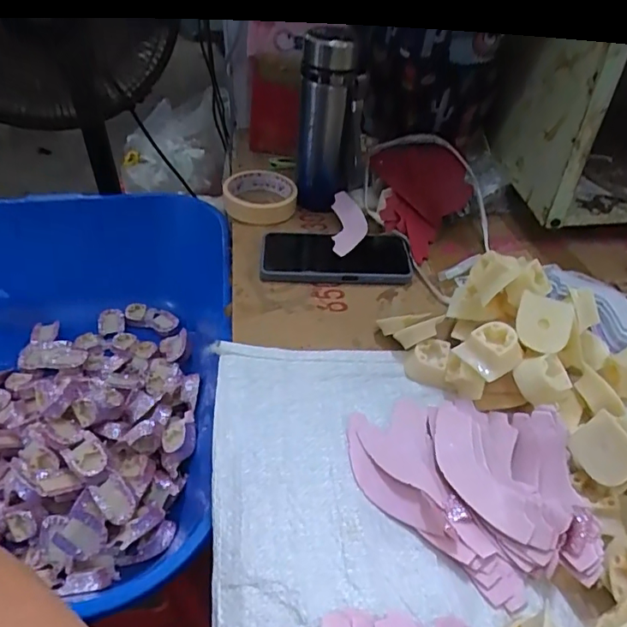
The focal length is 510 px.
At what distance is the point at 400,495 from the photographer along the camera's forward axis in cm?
36.0

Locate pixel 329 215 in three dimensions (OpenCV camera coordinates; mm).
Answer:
(20, -125, 646)

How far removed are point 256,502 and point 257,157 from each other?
539 mm

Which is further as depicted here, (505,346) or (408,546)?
(505,346)

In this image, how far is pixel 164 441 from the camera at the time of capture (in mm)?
567

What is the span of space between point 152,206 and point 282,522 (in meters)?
0.566

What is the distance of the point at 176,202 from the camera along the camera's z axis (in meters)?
0.740

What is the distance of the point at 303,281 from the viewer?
0.534m

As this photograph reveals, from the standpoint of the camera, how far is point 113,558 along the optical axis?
0.522m

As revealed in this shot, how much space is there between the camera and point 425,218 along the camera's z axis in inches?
23.70

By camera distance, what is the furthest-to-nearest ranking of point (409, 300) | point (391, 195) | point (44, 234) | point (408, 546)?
point (44, 234) > point (391, 195) > point (409, 300) > point (408, 546)

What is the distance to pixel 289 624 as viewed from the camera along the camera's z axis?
0.303 meters

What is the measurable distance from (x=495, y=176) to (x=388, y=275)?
0.217m

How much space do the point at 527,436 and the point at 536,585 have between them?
10.0 centimetres

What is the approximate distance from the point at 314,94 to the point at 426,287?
0.246 metres

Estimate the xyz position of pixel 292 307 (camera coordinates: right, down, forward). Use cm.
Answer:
(-2.1, -0.6, 51.2)

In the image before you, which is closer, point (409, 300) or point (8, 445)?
point (409, 300)

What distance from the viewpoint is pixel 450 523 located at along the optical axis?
0.343 m

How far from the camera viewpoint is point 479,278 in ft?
1.416

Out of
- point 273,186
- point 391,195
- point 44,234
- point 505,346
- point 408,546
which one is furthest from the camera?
point 44,234

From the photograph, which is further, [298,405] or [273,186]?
[273,186]

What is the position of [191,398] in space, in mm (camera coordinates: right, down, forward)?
(-145, 101, 603)

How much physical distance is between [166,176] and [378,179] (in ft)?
2.611
